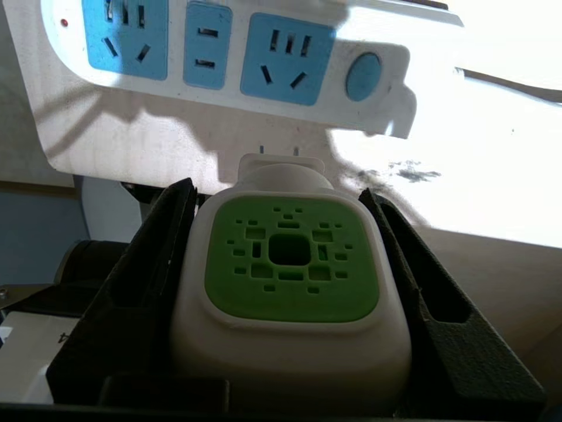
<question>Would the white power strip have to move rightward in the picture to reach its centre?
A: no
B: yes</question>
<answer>A</answer>
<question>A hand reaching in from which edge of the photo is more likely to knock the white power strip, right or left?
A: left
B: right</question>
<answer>B</answer>
